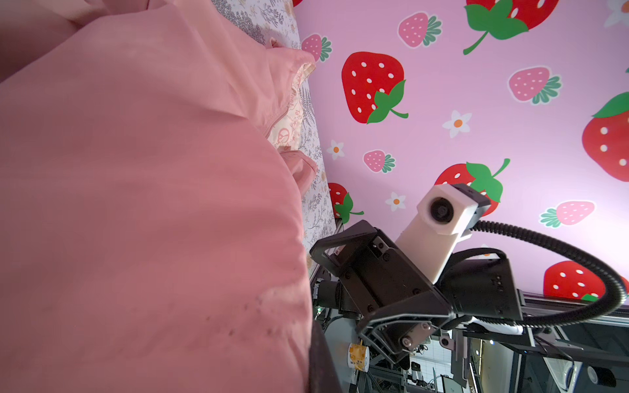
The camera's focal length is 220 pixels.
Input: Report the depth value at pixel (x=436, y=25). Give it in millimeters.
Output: About 515 mm.
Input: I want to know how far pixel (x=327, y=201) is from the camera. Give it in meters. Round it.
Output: About 0.69 m.
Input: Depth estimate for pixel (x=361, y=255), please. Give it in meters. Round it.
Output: About 0.22 m.
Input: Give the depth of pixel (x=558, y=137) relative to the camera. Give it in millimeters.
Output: About 498 mm.
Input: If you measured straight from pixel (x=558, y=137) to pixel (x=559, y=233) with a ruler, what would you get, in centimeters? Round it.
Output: About 24 cm.
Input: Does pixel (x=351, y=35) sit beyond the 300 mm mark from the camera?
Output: Yes.
